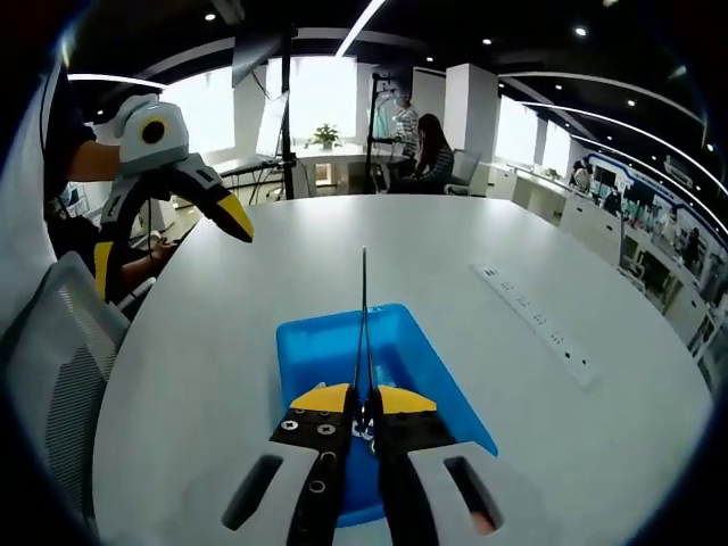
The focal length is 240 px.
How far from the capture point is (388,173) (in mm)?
2143

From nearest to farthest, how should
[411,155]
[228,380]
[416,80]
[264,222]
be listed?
[228,380] < [264,222] < [411,155] < [416,80]

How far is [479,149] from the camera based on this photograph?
3.397 meters

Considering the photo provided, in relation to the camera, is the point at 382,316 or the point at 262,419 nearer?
the point at 262,419

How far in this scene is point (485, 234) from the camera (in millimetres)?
525

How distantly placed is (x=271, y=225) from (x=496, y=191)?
317.9 cm

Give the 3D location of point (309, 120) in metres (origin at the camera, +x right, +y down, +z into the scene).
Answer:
(-0.909, -2.584, 3.250)

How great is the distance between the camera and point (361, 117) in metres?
3.421

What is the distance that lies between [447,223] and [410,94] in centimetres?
140.2

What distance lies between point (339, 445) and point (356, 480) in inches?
4.82

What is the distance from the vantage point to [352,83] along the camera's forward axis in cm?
306.5

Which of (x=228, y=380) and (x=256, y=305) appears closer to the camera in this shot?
(x=228, y=380)

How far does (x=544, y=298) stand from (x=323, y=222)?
475 mm

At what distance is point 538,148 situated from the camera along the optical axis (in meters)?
3.740

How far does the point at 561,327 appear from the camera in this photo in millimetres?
268

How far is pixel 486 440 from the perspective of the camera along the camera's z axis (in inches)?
4.55

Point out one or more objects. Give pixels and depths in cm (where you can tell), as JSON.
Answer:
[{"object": "tweezers", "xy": [365, 330]}, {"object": "container", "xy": [307, 341], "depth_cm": 20.9}]

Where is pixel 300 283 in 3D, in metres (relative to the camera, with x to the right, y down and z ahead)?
(-0.093, 0.008, 0.336)
